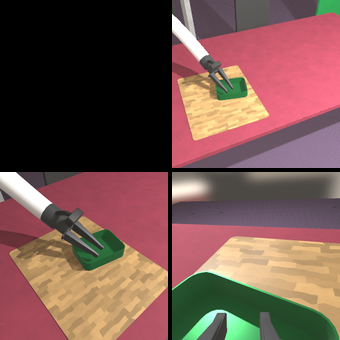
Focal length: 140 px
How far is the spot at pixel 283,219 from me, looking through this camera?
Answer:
2829mm
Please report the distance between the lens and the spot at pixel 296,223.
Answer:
2573mm
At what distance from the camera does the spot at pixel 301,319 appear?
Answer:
126mm
